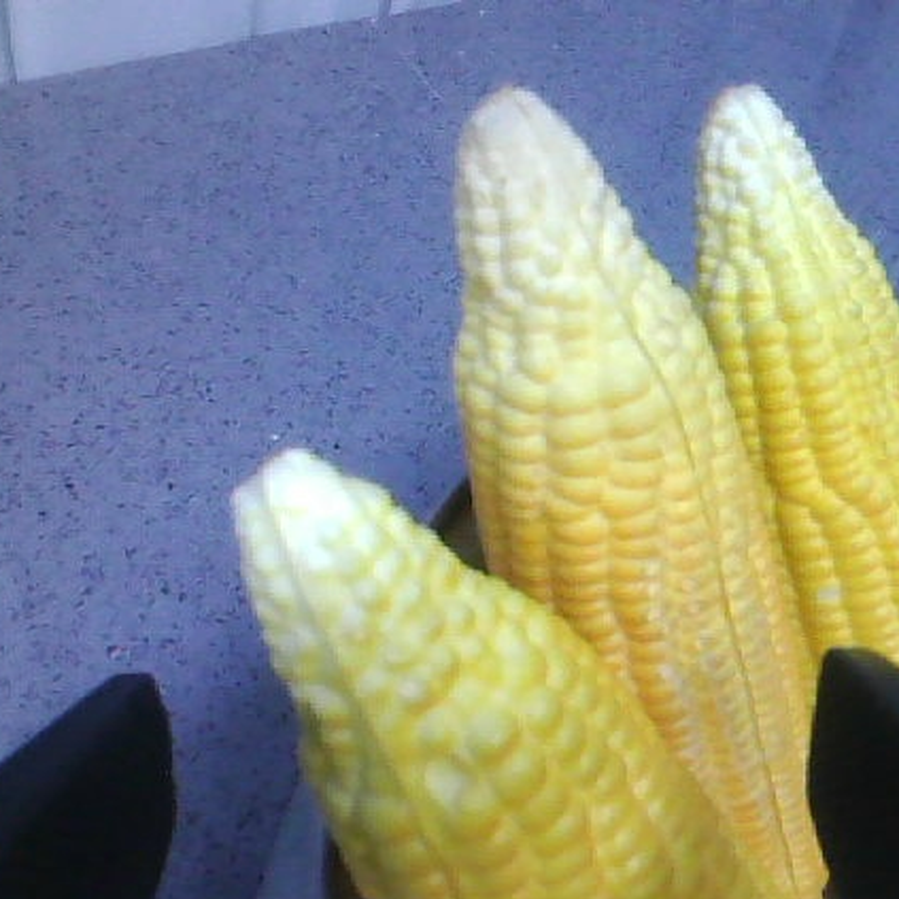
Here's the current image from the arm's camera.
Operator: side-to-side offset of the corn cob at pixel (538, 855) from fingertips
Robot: right by 0.6 centimeters
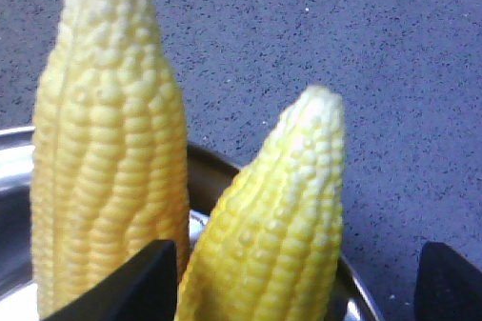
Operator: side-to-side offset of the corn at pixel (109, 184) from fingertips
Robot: left by 5.5 centimeters
